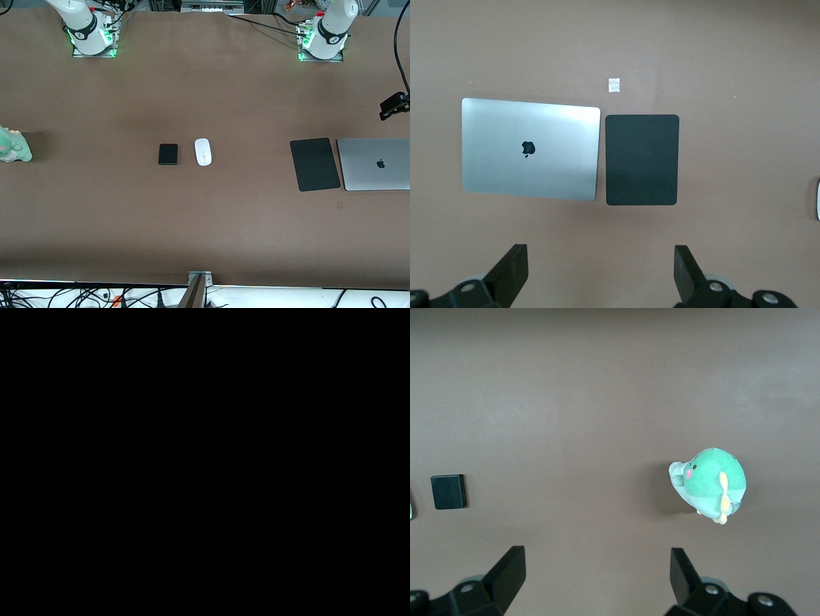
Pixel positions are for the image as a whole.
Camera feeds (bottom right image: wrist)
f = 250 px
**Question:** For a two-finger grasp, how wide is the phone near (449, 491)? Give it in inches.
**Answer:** 3.0 inches

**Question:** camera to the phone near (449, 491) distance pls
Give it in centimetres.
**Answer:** 60.3 centimetres

